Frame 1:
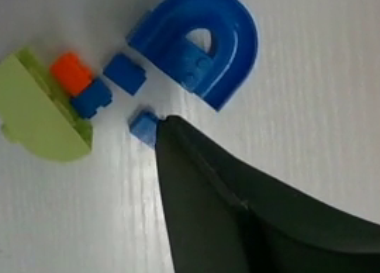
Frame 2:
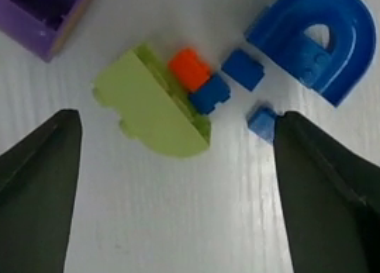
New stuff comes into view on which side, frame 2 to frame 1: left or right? Right.
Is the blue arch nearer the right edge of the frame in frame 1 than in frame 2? No.
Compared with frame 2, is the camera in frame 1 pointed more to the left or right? Right.
